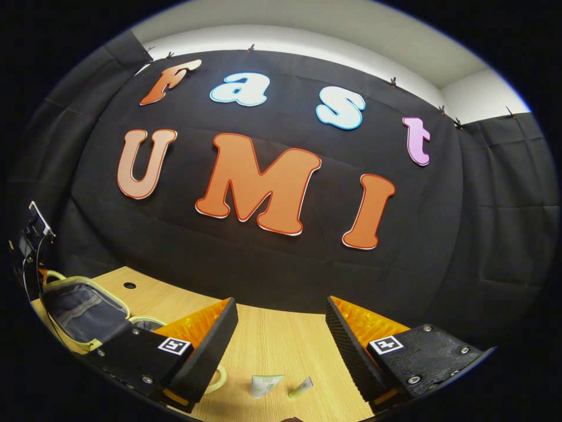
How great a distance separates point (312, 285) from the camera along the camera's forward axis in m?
0.632

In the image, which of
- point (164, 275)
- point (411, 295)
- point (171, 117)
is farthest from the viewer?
point (411, 295)

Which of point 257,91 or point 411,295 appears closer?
point 257,91

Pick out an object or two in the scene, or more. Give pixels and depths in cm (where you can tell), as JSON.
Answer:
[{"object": "table", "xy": [277, 346], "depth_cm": 43.2}, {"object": "open suitcase", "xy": [78, 310]}]

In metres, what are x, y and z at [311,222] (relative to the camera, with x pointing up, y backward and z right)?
(-0.041, -0.596, 0.097)

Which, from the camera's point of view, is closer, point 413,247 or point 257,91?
point 257,91

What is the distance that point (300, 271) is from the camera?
2.029 ft

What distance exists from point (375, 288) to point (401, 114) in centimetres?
87.7

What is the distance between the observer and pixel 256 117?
1.841 ft

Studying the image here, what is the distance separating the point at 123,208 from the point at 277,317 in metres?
0.771

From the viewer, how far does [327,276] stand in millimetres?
630

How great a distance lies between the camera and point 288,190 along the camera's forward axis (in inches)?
22.65

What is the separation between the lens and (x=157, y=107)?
1.685ft

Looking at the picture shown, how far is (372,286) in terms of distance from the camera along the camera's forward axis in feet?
2.138

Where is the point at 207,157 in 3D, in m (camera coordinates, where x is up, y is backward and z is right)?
(0.195, -0.549, -0.236)

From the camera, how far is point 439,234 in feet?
2.151

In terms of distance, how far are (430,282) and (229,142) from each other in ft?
3.850

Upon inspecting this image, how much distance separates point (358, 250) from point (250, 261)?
38.8 centimetres
